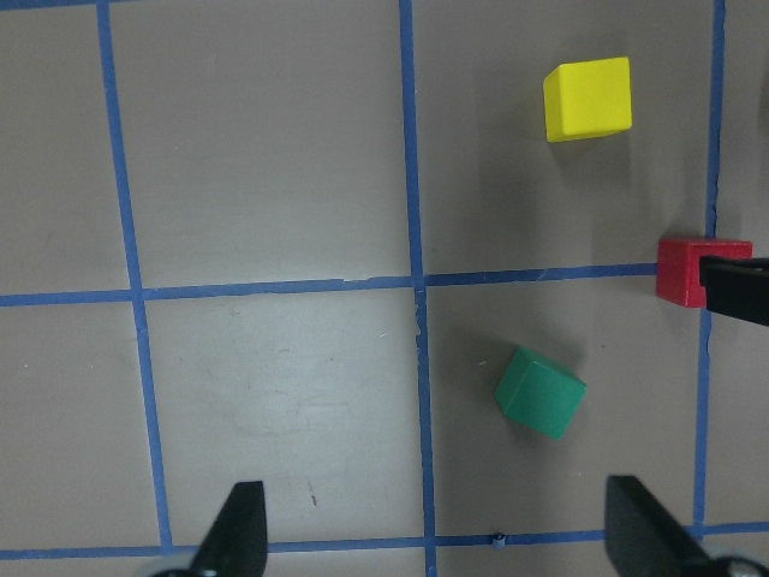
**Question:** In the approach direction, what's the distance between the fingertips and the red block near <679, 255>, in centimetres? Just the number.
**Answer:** 27.4

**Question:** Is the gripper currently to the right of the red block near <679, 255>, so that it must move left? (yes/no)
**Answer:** No

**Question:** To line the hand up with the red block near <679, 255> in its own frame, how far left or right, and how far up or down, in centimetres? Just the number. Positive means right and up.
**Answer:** (20.8, 5.4)

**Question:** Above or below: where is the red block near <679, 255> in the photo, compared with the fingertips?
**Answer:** Above

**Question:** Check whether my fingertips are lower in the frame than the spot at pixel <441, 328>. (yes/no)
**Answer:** Yes

